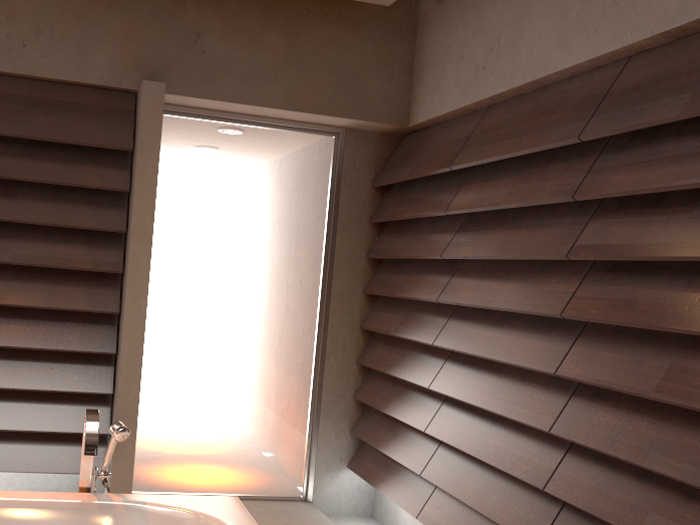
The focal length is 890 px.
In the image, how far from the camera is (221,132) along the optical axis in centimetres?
457

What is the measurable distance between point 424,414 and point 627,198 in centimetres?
150

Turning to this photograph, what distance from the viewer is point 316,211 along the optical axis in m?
4.73

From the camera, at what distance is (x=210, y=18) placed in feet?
14.0

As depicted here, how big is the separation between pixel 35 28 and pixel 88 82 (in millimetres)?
329

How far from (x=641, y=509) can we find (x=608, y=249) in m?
0.76

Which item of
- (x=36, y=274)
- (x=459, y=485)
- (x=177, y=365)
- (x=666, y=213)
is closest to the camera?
(x=666, y=213)

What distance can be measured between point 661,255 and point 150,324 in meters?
2.74

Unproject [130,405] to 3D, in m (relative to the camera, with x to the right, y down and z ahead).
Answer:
(-0.98, 0.64, 3.91)

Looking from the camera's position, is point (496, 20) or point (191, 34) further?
point (191, 34)

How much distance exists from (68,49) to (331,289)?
1.77 metres

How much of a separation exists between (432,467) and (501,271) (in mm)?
917

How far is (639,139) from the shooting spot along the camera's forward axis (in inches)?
110

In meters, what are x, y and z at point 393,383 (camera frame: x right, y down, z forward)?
(0.22, 0.60, 4.42)

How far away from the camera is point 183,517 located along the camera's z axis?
2481mm

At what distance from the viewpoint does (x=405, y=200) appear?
4442 millimetres

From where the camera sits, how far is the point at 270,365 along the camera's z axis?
15.3 feet

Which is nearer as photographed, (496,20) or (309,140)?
(496,20)

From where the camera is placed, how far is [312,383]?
15.5ft

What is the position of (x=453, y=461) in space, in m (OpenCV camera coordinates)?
(0.43, 0.82, 3.67)

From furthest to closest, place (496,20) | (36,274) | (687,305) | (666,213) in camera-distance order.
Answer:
(36,274)
(496,20)
(666,213)
(687,305)

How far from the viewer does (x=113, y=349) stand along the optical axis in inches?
160

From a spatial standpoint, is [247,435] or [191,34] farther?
[247,435]
